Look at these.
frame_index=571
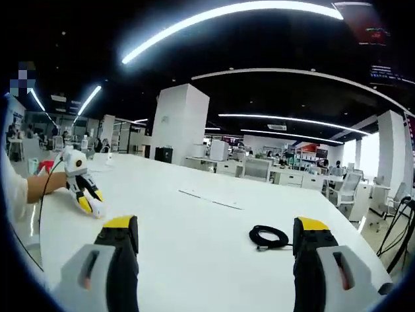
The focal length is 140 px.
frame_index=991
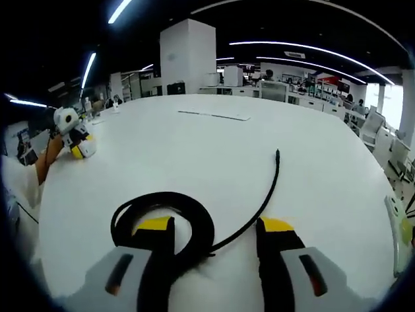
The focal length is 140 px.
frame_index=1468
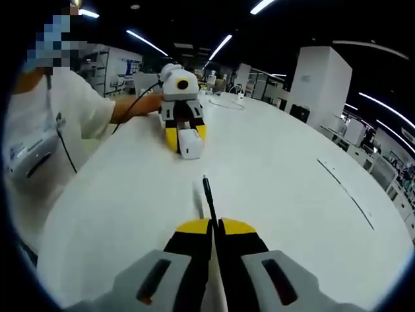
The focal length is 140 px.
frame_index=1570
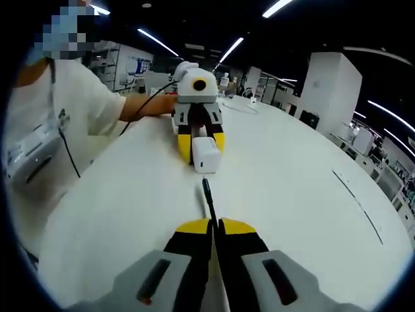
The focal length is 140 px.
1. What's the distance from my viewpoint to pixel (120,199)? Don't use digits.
thirteen centimetres
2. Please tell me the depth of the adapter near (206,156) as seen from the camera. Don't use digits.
nineteen centimetres
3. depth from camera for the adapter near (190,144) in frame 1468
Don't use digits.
twenty-three centimetres
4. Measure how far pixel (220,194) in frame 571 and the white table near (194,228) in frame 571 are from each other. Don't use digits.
thirty-three centimetres
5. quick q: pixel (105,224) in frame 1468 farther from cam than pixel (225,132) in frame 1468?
no
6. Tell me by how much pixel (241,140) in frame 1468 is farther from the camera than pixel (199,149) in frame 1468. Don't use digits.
twelve centimetres
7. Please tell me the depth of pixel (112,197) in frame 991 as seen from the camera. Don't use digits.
fifteen centimetres
